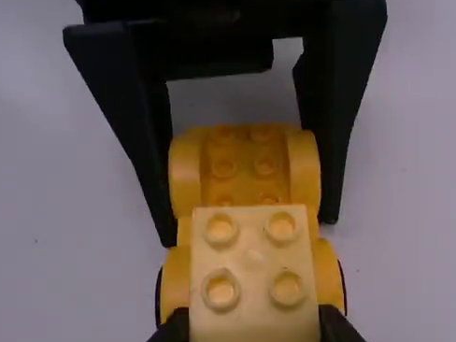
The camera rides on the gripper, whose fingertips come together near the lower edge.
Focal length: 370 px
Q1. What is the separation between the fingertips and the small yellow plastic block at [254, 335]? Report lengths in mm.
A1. 7 millimeters

